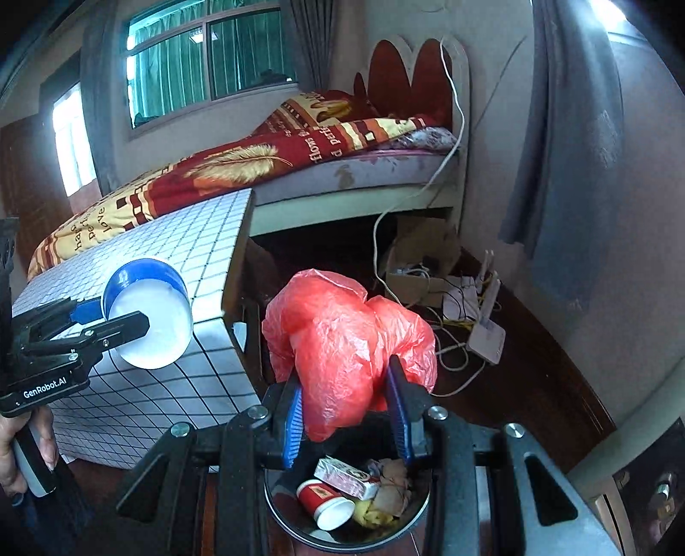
The camera is separated from the spot at [461, 464] by 5.2 centimetres.
For the red paper cup near [328, 505] versus the white router near [486, 338], the deeper object is the white router.
Along the camera's viewing axis, the crumpled red plastic bag near [347, 338] is 10.5 centimetres out.
Of the spot at [286, 481] and the spot at [389, 137], the camera is farther from the spot at [389, 137].
Looking through the camera, the spot at [172, 396] is about 28.9 centimetres away.
